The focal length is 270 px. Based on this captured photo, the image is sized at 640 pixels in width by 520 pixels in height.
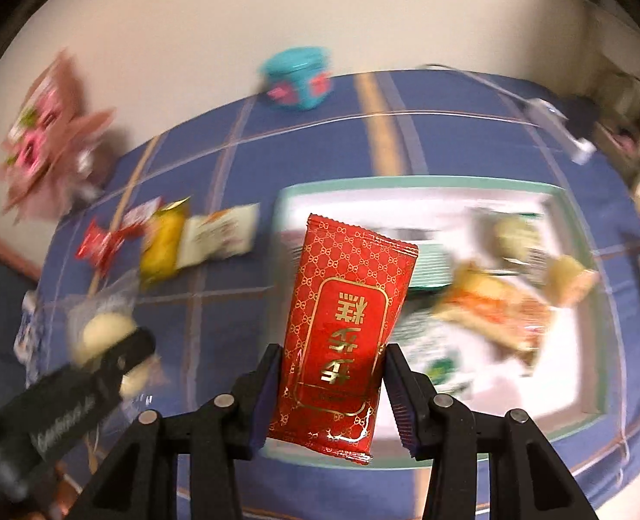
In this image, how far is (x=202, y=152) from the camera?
1.273 ft

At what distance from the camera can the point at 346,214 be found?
264mm

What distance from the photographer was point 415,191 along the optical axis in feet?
0.821

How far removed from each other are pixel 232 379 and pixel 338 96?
0.419m

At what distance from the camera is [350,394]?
10.6cm

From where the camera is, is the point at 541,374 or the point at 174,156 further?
the point at 174,156

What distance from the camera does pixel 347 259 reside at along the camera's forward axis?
0.125 meters

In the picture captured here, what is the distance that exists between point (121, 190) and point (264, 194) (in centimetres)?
37.9

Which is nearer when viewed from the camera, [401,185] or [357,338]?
[357,338]

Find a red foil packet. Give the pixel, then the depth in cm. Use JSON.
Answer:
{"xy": [347, 322], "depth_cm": 11.6}

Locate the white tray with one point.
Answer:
[580, 391]

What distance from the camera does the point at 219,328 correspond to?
24.6cm

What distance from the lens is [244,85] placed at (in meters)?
0.420

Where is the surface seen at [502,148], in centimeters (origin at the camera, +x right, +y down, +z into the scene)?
(23.4, -15.1, 26.4)

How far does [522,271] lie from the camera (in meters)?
0.196

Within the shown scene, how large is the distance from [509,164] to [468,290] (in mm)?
205

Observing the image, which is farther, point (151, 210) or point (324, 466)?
point (151, 210)

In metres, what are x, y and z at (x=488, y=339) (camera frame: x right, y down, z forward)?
(0.141, 0.064, 0.183)

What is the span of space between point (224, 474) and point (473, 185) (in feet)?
0.946
